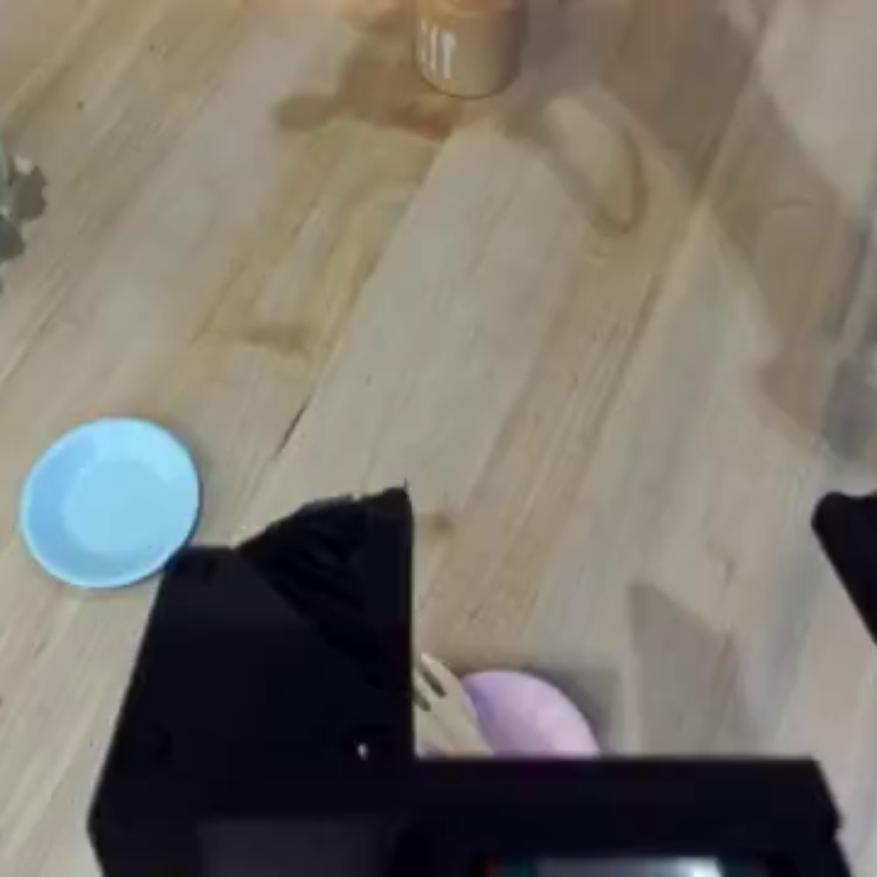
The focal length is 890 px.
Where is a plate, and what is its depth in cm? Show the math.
Position in the image: (110, 495)
Edges: (45, 568), (174, 439)
Size in pixels = sqrt((174 - 45)**2 + (568 - 439)**2) = 182 px
True size ~ 7.9 cm
Distance = focal length * true size / size in pixels = 890 * 7.9 / 182 = 38.6 cm
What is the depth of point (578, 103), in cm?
49.0
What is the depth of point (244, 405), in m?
0.43
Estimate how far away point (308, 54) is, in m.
0.50
